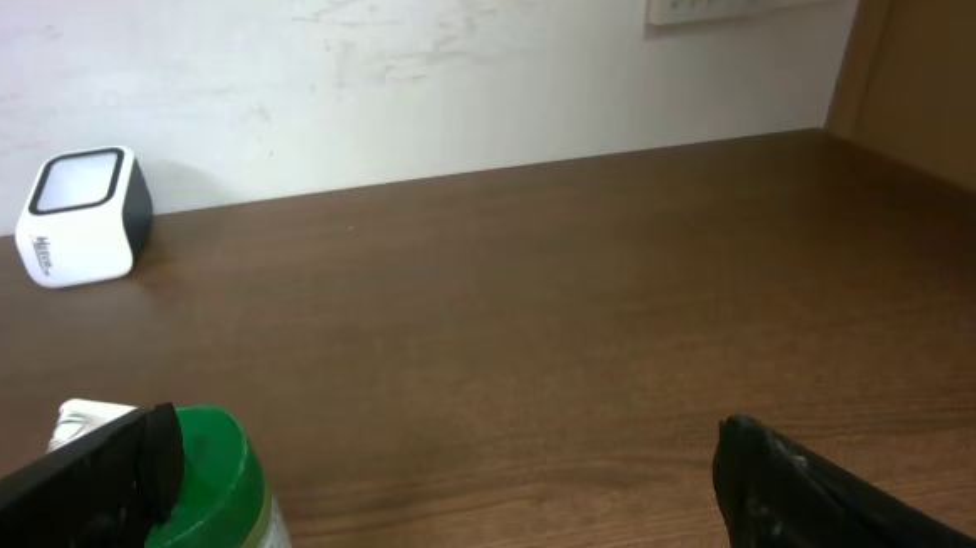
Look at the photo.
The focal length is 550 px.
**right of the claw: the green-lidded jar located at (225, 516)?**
No.

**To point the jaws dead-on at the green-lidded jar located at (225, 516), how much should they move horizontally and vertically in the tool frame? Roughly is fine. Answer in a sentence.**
The in-plane displacement from the gripper axis to the green-lidded jar located at (225, 516) amounts to 7 centimeters left and 9 centimeters down.

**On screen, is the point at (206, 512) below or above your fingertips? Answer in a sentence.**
The point at (206, 512) appears below the fingertips in the shot.

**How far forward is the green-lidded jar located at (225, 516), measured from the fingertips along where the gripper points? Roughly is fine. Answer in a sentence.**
The axial distance from the jaws to the green-lidded jar located at (225, 516) is 6 centimeters.

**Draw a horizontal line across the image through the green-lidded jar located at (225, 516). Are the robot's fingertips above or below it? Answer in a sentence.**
In the image, the robot's fingertips are above the green-lidded jar located at (225, 516).

